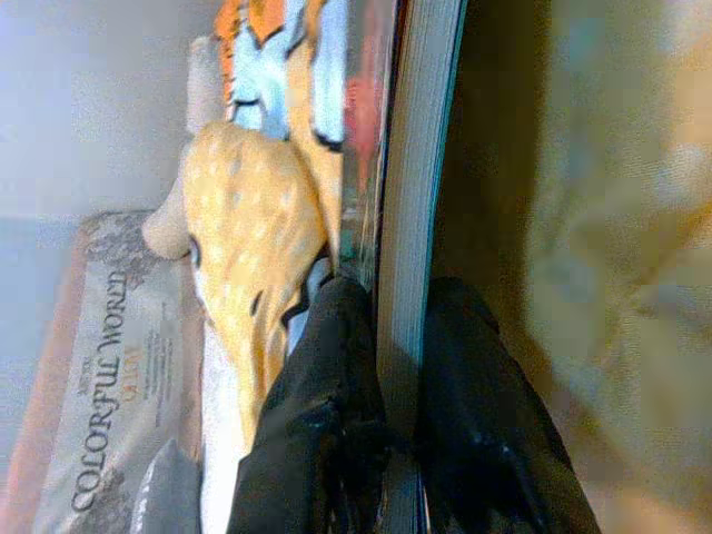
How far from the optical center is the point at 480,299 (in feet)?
0.249

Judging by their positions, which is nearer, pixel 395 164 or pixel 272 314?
pixel 395 164

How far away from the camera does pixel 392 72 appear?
2.68 inches

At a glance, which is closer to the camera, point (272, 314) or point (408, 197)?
point (408, 197)

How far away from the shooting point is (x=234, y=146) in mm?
366

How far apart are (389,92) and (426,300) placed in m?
0.034

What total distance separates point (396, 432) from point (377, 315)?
19mm

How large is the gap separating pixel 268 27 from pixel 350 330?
424 mm

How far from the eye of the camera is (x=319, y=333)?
0.071m

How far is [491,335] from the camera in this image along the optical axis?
0.229 feet

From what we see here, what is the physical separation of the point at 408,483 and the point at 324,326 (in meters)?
0.029

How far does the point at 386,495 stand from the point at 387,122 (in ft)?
0.191

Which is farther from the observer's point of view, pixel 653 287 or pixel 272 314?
pixel 272 314

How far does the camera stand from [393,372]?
0.238ft

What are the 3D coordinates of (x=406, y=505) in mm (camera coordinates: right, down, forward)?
(9, 39, 73)

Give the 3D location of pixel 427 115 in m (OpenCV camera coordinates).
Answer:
(0.011, -0.023, 0.067)

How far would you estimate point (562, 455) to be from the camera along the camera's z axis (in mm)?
62

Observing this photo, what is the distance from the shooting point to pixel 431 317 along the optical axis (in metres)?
0.074

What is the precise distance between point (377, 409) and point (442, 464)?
13mm

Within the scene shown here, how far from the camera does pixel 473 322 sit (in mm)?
71

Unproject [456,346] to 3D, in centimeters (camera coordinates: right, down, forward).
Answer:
(1.6, 1.2, 6.8)
